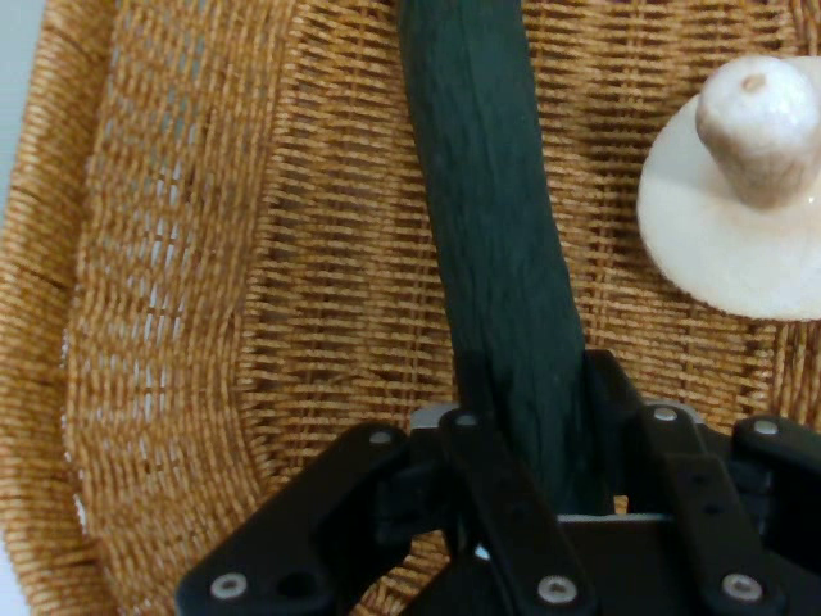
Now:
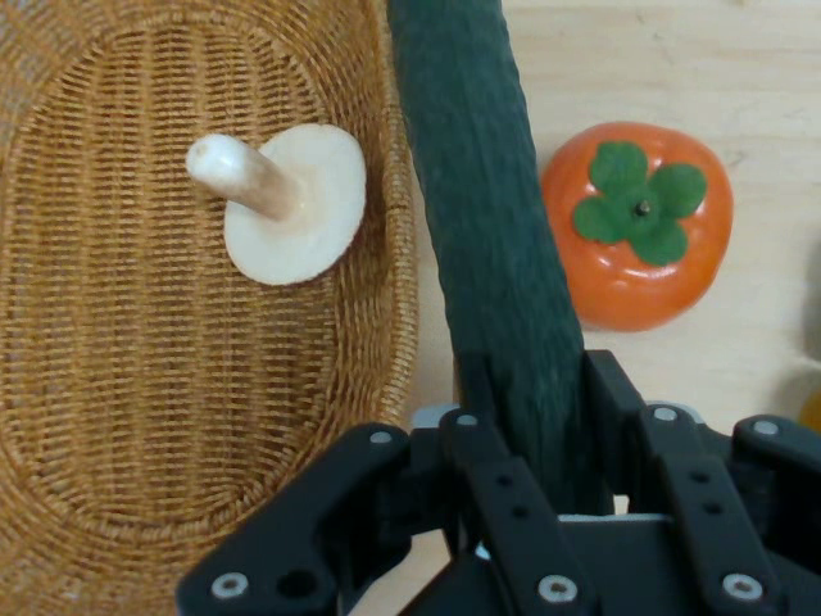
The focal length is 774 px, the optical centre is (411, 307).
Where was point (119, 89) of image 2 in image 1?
out of view
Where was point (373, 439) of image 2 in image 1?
on the gripper
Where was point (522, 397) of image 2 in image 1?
moved
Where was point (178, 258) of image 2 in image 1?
hidden
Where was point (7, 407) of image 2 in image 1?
[256, 388]
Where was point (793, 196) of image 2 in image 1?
out of view
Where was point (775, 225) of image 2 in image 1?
out of view
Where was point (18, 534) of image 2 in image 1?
hidden
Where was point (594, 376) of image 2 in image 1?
on the gripper
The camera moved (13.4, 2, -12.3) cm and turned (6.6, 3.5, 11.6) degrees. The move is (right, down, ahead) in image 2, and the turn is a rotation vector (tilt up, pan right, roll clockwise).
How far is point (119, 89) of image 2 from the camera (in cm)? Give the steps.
Same point in image 1: out of view, so can't triangulate
Depth ≈ 40.4 cm
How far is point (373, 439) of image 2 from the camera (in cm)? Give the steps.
Same point in image 1: it moves with the camera, so can't triangulate
Depth ≈ 14.5 cm
